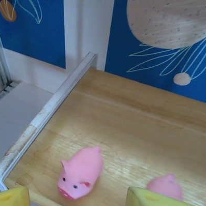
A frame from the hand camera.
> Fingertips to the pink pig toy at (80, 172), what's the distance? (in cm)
Around 7.2 centimetres to the pink pig toy at (80, 172).
